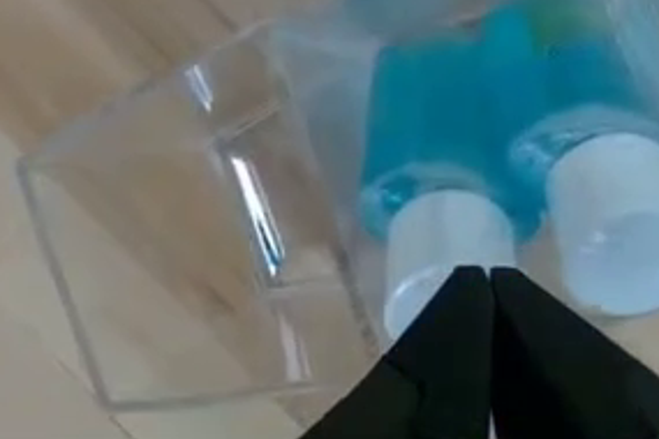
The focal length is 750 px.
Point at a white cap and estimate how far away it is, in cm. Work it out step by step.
Pixel: (630, 225)
Edges: (612, 134), (647, 310)
Apparent size = sqrt((647 - 612)**2 + (310 - 134)**2) = 179 px
True size ~ 2.9 cm
Depth = focal length * true size / apparent size = 750 * 2.9 / 179 = 12.2 cm
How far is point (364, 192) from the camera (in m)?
0.139
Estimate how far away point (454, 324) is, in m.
0.084
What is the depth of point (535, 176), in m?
0.131
